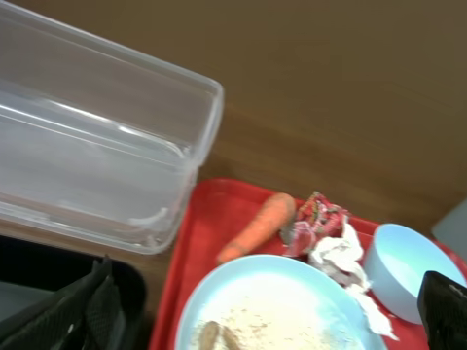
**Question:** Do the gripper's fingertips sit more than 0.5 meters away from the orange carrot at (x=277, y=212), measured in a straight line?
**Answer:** No.

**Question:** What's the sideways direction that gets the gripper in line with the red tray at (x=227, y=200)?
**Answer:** Left.

